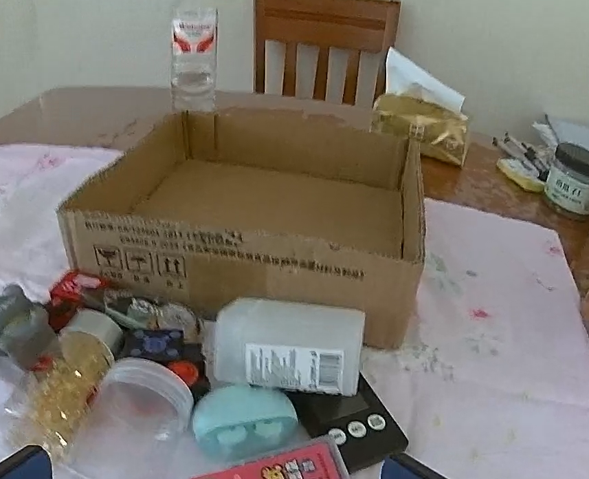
- What's the camera's distance to the spot at pixel [102, 444] in meters?
- around 0.262 m
- Please determine whether the spot at pixel [289, 106] is closer to the camera than the spot at pixel [153, 358].
- no
- The spot at pixel [262, 401] is how far from the camera in meters?
- around 0.278 m
- So how much further back is the spot at pixel [491, 22] than the spot at pixel [586, 356], then in meters?
- around 0.907 m
- The spot at pixel [581, 84] is how far from the camera in meters?
- around 1.308 m
- What's the distance between the spot at pixel [153, 358] and the spot at pixel [102, 444] in meters?
- around 0.061 m
